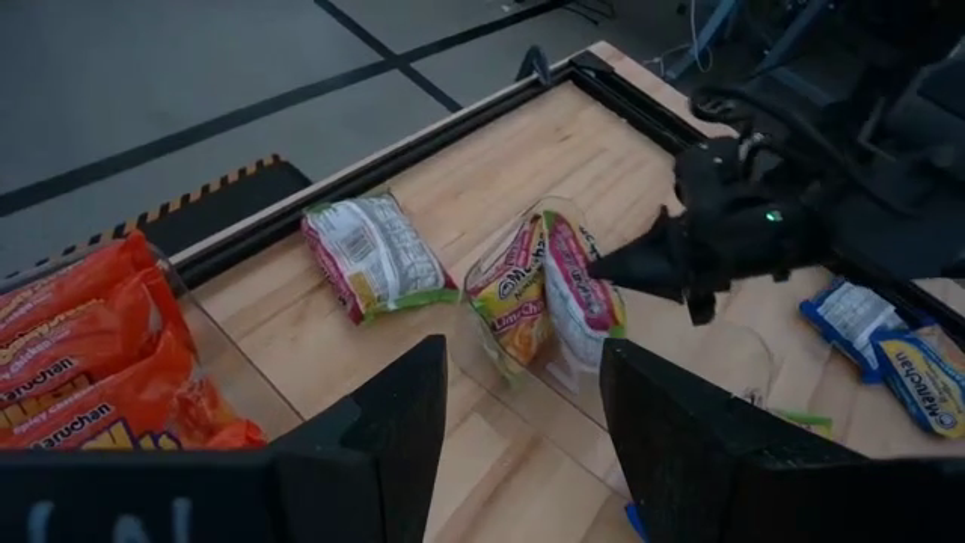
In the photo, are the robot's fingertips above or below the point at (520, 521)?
The robot's fingertips appear above the point at (520, 521) in the photo.
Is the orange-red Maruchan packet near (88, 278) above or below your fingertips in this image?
In the image, the orange-red Maruchan packet near (88, 278) is above the fingertips.
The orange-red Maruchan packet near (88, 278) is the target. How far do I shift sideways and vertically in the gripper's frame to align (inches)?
The gripper should go 10.2 inches to the left and 1.9 inches down.
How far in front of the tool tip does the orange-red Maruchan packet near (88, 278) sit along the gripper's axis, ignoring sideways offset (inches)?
Around 7.2 inches forward.
